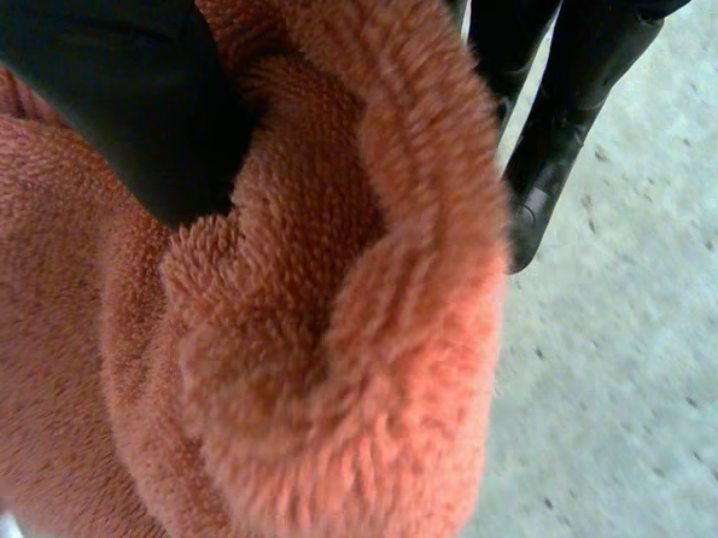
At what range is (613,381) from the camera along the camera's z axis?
1.470ft

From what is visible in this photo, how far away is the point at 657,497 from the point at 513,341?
0.608ft

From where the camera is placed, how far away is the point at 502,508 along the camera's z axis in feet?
1.393

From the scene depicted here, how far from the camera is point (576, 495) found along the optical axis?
42.8 cm

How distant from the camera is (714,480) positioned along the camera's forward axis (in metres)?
0.433

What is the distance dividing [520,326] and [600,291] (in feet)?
0.290

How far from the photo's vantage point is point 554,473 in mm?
431

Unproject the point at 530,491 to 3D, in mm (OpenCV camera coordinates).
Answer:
(154, 200, 428)

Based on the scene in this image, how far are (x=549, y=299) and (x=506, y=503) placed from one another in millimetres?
191

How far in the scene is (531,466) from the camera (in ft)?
1.418

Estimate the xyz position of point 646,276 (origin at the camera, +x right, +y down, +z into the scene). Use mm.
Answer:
(285, 8, 468)

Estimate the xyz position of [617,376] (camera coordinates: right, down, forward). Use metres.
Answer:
(0.244, 0.102, 0.449)

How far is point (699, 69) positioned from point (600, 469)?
17.28 inches

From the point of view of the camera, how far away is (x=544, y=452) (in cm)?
43.5

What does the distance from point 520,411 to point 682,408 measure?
15.4 centimetres

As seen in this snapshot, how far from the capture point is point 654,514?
0.426 metres

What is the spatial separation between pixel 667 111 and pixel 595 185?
12.3cm

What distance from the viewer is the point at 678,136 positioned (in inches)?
19.61
